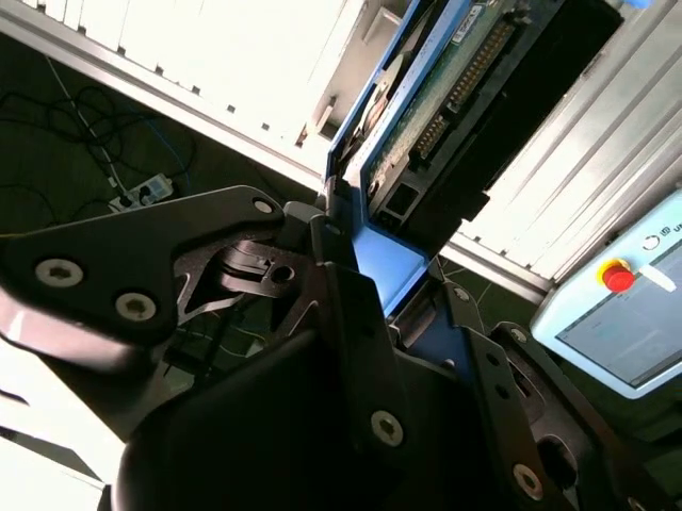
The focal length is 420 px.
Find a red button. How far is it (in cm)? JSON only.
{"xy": [619, 279], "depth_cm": 46.1}
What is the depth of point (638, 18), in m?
0.382
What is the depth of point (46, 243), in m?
0.070
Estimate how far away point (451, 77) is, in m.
0.116
